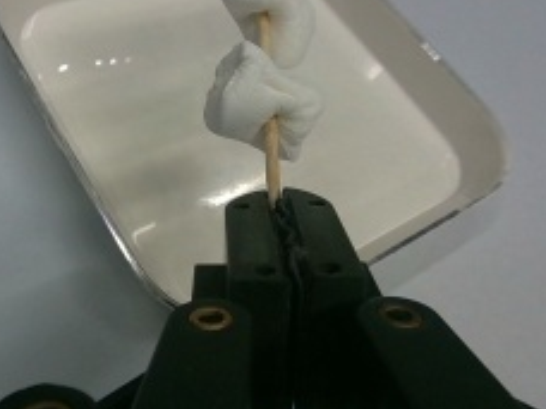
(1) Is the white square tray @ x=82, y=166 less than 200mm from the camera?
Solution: Yes.
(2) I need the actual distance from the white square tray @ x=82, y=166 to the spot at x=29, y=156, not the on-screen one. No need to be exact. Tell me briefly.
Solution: Roughly 28mm.
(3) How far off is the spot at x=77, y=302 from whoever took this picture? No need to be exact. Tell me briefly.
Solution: Roughly 137mm from the viewpoint.
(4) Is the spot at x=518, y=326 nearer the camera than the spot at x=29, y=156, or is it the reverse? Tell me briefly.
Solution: The spot at x=29, y=156, by the look of it.
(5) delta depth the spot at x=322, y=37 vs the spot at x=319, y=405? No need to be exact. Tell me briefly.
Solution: Looks like 147mm.
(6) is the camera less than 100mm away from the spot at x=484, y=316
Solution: No.
